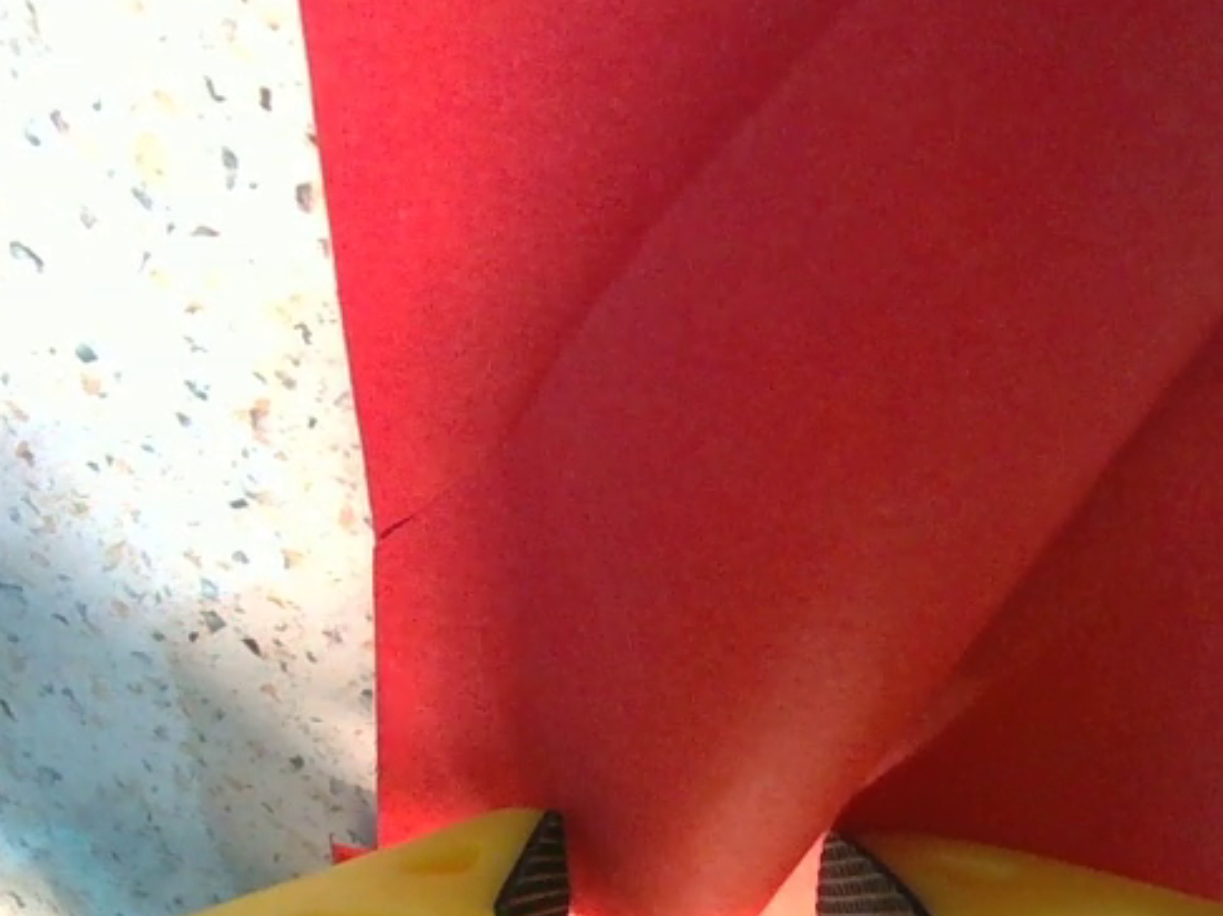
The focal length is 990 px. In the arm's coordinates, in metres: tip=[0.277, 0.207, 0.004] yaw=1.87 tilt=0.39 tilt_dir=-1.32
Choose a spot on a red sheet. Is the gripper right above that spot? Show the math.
Red sheet: at (882, 285)
Spot straight below the gripper: (712, 856)
Error right in the image ≈ 0.013 m
Error up in the image ≈ 0.055 m
Image right, in the arm's axes = (cos(yaw), sin(yaw)) = (cos(1.87), sin(1.87)) = (-0.295, 0.956)
Image up, in the arm's axes = (-sin(yaw), cos(yaw)) = (-0.956, -0.295)
Move = error right × image right + error up × image up = 0.013 × (-0.295, 0.956) + 0.055 × (-0.956, -0.295) = (-0.056, -0.004) m
New position = tip + move = (0.277, 0.207) + (-0.056, -0.004) = (0.221, 0.203) m
Length of the move = √((-0.056)² + (-0.004)²) = 0.056 m
Lined up (within 0.02 m)? 0.056 ≥ 0.02, so no
